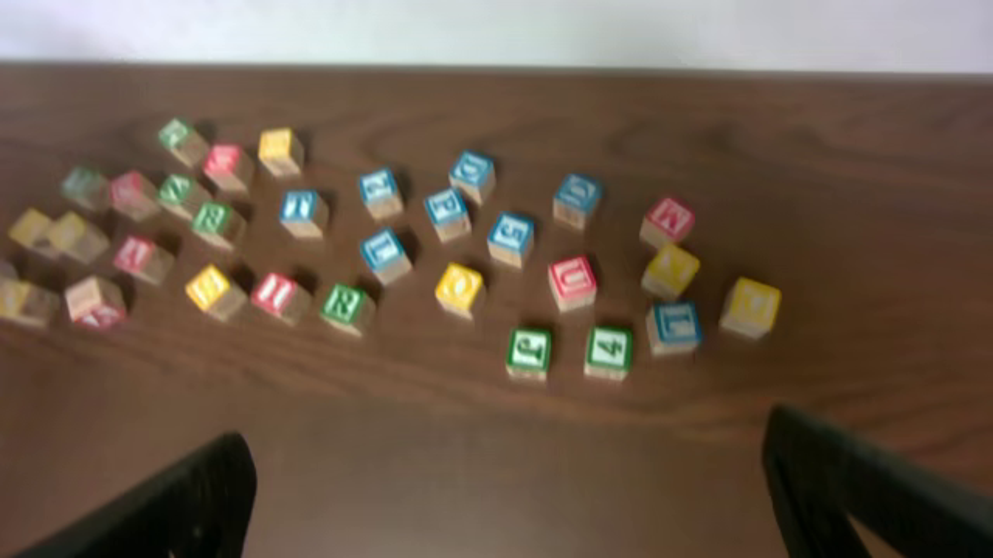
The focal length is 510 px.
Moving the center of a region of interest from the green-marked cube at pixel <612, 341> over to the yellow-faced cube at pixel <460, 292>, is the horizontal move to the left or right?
left
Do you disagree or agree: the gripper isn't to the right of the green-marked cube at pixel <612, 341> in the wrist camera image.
agree
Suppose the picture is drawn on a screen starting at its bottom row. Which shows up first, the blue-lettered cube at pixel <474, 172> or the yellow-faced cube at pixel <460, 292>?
the yellow-faced cube
